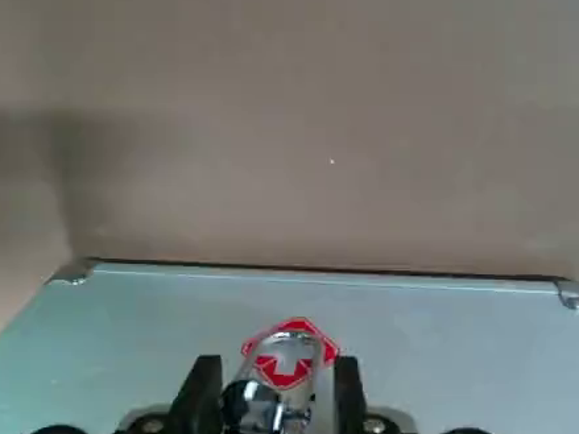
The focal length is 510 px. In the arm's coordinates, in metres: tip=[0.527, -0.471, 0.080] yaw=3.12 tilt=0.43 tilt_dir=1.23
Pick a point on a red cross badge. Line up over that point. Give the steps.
Red cross badge: pixel (289, 350)
Going straight down, the gripper lands at: (282, 373)
Gap right in the image ≈ 0.000 m
Gap up in the image ≈ 0.000 m
Image right, in the arm's axes = (cos(yaw), sin(yaw)) = (cos(3.12), sin(3.12)) = (-1.000, 0.022)
Image up, in the arm's axes = (-sin(yaw), cos(yaw)) = (-0.022, -1.000)
Move = gap right × image right + gap up × image up = 0.000 × (-1.000, 0.022) + 0.000 × (-0.022, -1.000) = (0.000, 0.000) m
New position = tip + move = (0.527, -0.471) + (0.000, 0.000) = (0.527, -0.471) m
Length of the move = √(0.000² + 0.000²) = 0.000 m
Lined up before moving (within 0.02 m)? 0.000 < 0.02, so yes
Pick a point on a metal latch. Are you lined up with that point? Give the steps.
Metal latch: pixel (259, 424)
Going straight down, the gripper lands at: (282, 373)
Gap right in the image ≈ 0.000 m
Gap up in the image ≈ 0.011 m, after correcting for the viewing angle (in raw pixels, the point is below the landing spot)
Image right, in the arm's axes = (cos(yaw), sin(yaw)) = (cos(3.12), sin(3.12)) = (-1.000, 0.022)
Image up, in the arm's axes = (-sin(yaw), cos(yaw)) = (-0.022, -1.000)
Move = gap right × image right + gap up × image up = 0.000 × (-1.000, 0.022) + 0.011 × (-0.022, -1.000) = (0.000, -0.011) m
New position = tip + move = (0.527, -0.471) + (0.000, -0.011) = (0.527, -0.482) m
Length of the move = √(0.000² + (-0.011)²) = 0.011 m
Lined up (within 0.02 m)? 0.011 < 0.02, so yes
